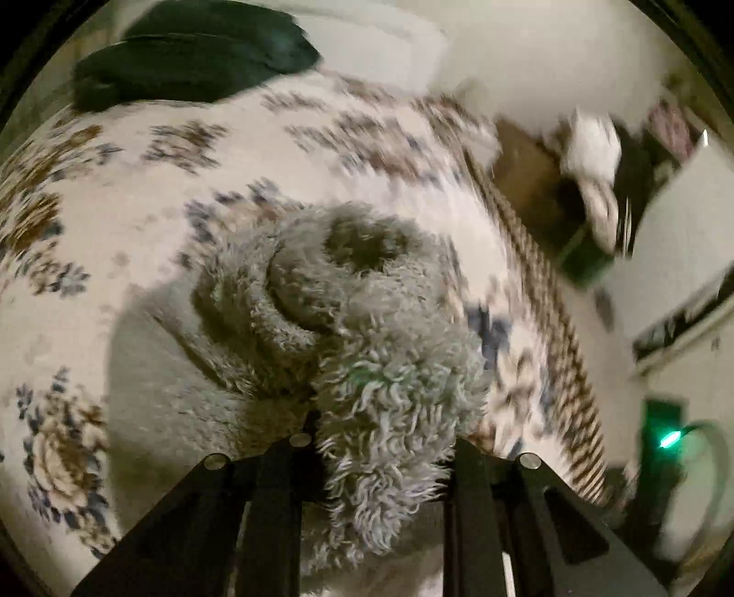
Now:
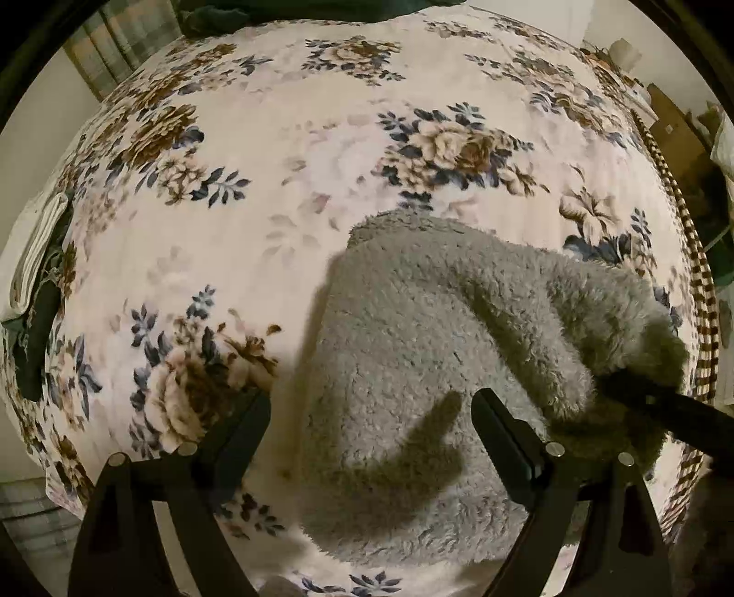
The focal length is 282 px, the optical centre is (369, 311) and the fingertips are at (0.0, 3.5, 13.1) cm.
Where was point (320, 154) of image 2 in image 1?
[139, 248]
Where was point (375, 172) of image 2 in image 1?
[173, 260]
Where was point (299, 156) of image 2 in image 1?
[124, 252]
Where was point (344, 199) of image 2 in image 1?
[150, 287]
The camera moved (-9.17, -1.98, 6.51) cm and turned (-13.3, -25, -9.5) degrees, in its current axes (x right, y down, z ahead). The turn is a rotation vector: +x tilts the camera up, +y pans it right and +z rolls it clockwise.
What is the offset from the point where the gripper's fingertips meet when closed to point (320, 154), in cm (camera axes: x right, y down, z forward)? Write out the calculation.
In image 1: (139, 248)
Lens distortion: too large to triangulate
Depth ~ 27.6 cm
Right of the camera ~ -5.5 cm
Down from the camera ~ -17.5 cm
Offset = (right, down, depth) - fingertips = (-5.5, -17.5, 27.6) - (0.0, 3.5, 13.1) = (-5.5, -21.0, 14.5) cm
Between the fingers? no
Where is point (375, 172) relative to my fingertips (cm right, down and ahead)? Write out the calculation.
In image 1: (173, 260)
Lens distortion: too large to triangulate
Depth ~ 26.9 cm
Right of the camera ~ 0.7 cm
Down from the camera ~ -14.5 cm
Offset = (right, down, depth) - fingertips = (0.7, -14.5, 26.9) - (0.0, 3.5, 13.1) = (0.7, -18.0, 13.8) cm
Between the fingers? no
